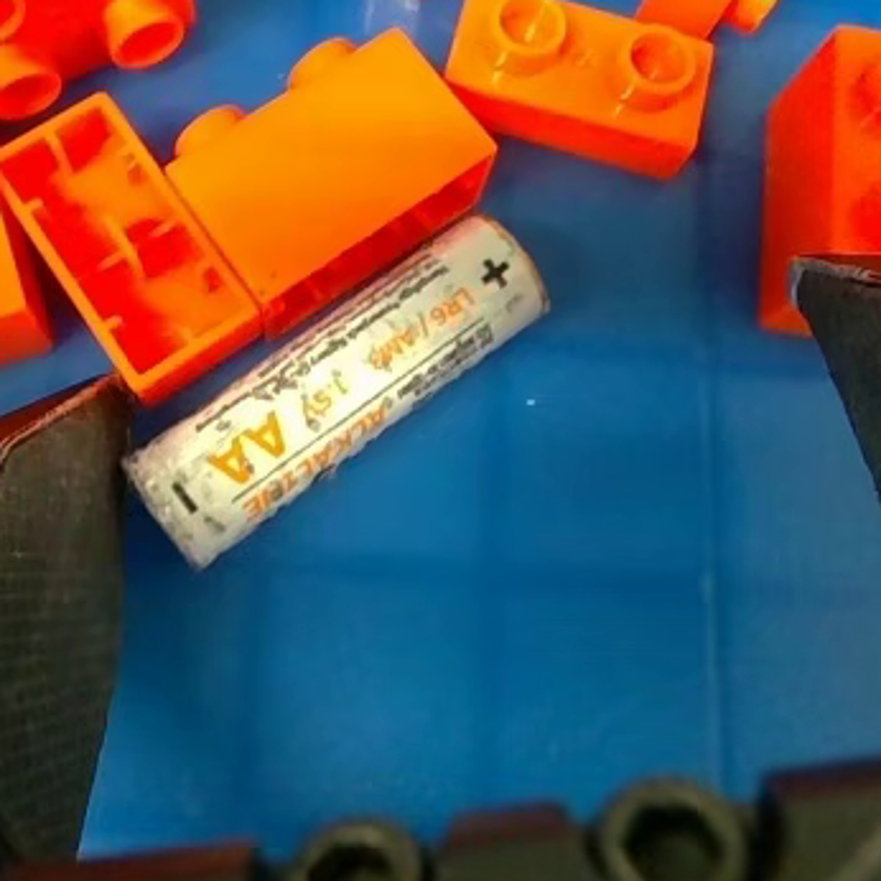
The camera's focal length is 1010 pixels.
How long is the silver AA battery please?
(A) 5 cm
(B) 7 cm
Answer: (A)
Does the silver AA battery surpass 3.1 cm in width?
(A) No
(B) Yes
Answer: (A)
